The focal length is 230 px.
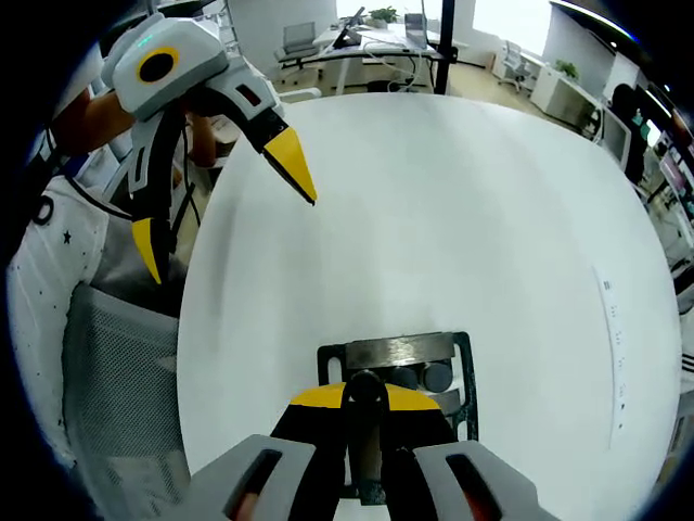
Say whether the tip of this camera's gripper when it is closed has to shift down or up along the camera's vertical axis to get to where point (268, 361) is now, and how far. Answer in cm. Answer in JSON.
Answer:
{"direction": "down", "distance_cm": 2.1}

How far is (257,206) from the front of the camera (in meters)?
0.276

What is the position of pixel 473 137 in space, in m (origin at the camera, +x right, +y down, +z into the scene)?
(0.204, -0.244, 0.315)

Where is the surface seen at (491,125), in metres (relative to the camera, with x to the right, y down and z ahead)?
(0.274, -0.307, 0.336)

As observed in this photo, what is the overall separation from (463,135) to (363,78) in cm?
235.7

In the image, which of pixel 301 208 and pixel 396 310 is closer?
pixel 396 310

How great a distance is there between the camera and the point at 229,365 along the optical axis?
0.652 feet

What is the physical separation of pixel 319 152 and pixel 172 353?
353mm

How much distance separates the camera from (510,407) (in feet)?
0.531

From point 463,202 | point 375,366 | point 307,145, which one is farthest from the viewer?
point 307,145

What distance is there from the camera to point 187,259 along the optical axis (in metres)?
1.149

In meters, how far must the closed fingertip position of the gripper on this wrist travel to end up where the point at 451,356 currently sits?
0.069

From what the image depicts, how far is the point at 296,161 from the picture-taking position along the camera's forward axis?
120 millimetres

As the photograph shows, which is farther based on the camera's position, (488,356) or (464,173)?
(464,173)

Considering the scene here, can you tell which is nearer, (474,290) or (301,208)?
(474,290)

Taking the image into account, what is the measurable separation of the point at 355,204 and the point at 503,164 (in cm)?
25.8

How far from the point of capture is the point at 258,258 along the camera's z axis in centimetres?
24.4

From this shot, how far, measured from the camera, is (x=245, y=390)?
18.8 centimetres

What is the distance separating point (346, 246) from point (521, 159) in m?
0.353

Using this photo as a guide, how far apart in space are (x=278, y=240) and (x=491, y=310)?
9.60 inches

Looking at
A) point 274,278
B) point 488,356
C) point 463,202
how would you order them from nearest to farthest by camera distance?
point 488,356
point 274,278
point 463,202

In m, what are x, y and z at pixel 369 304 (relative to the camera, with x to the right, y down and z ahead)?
(0.011, 0.027, 0.215)

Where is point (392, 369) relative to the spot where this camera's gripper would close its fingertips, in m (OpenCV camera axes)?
(0.020, 0.003, 0.023)

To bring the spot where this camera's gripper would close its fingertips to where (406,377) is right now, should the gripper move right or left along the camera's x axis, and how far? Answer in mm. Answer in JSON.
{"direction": "right", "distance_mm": 26}

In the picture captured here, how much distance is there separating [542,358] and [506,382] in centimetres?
5.5

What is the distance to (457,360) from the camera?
18.6 centimetres

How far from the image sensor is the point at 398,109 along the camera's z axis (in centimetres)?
35.9
